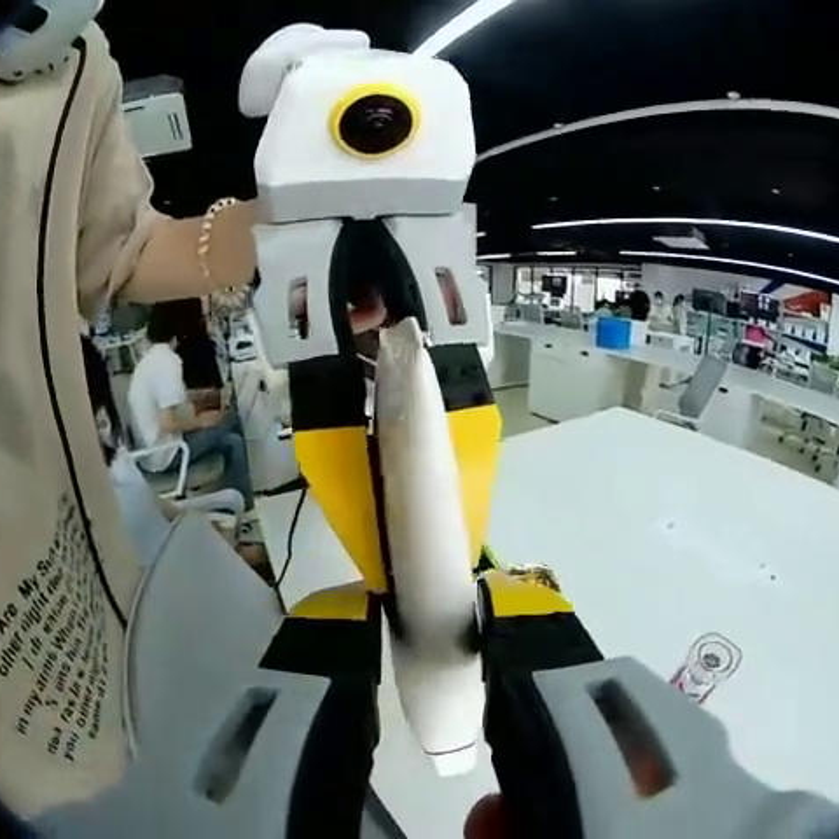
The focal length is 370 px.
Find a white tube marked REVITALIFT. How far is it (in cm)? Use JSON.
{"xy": [441, 689], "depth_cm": 8.2}
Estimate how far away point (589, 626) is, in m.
0.358
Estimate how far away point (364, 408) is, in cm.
9.8
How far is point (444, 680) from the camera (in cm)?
8.2
